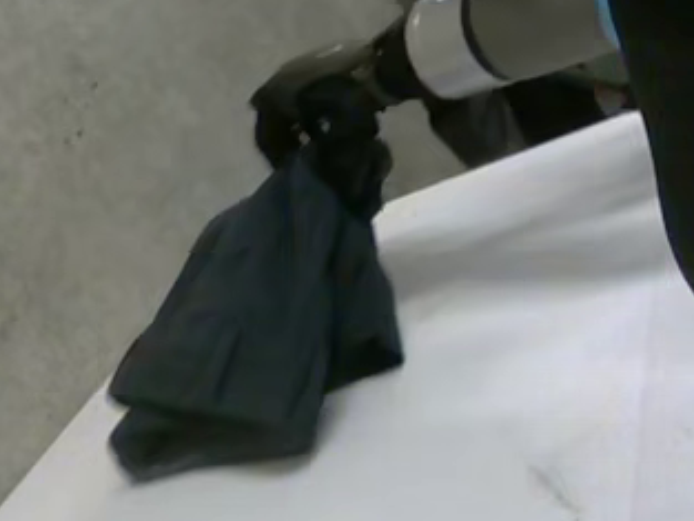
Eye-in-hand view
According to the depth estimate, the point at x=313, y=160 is 24 in from the camera.
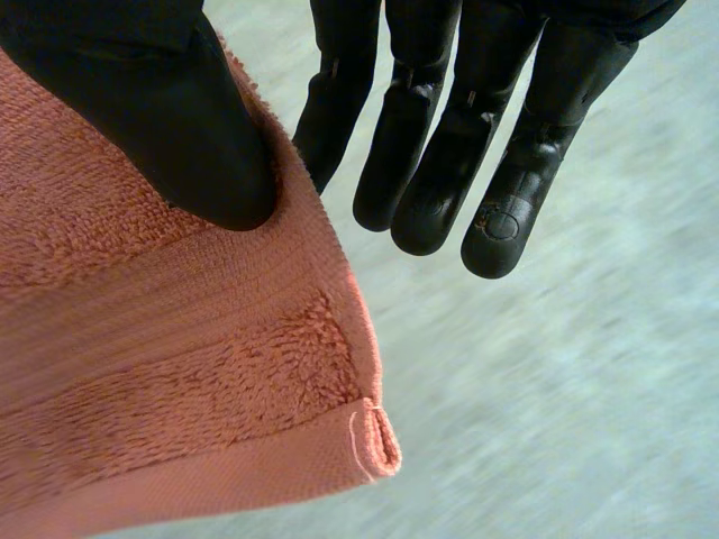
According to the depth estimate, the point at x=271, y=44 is 21 in from the camera.
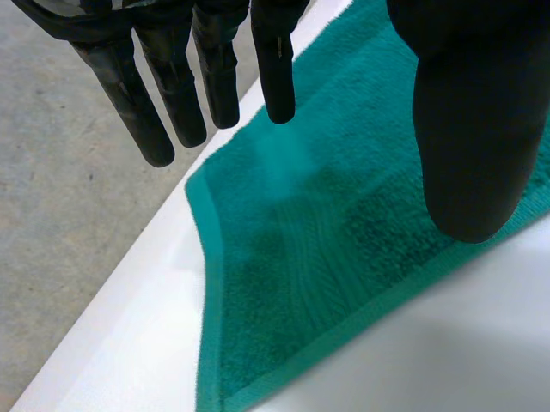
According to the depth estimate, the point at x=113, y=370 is 10 in from the camera.
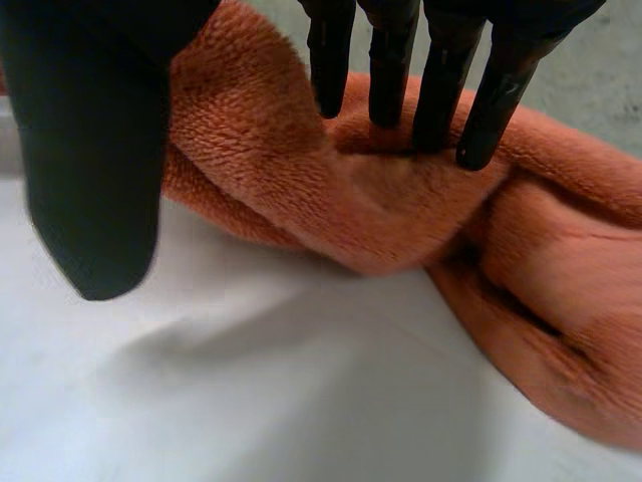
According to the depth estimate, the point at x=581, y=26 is 20 in from the camera.
